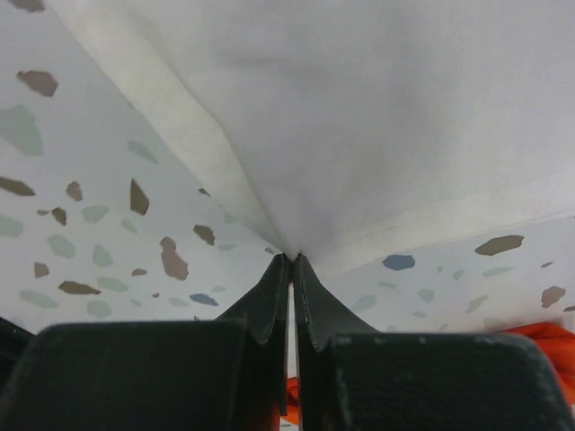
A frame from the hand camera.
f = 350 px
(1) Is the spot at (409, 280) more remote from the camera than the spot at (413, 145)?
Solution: yes
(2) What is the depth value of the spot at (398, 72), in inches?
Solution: 4.3
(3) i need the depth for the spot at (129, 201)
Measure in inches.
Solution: 5.6
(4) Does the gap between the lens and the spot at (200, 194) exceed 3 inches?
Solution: yes
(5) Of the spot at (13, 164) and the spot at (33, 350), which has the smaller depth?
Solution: spot at (33, 350)
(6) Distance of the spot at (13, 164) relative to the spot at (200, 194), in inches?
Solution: 2.7
